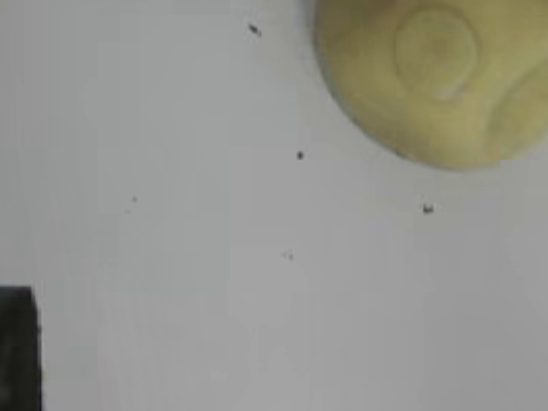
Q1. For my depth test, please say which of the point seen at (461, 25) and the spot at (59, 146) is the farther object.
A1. the spot at (59, 146)

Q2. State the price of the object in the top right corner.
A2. Can't tell from the photo.

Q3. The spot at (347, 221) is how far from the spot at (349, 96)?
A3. approx. 2 inches

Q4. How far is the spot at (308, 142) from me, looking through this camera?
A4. approx. 10 inches

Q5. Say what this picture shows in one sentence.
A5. A rounded yellowish object with a circular mark on it sits partly in view on a pale surface dotted with small dark specks.

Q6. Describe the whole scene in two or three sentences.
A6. A plain, pale grey surface fills most of the view, with a few small dark specks scattered across it. A rounded, yellowish object with a circular mark is cut off by the top right corner. A dark shape, possibly part of the gripper, shows at the lower left edge.

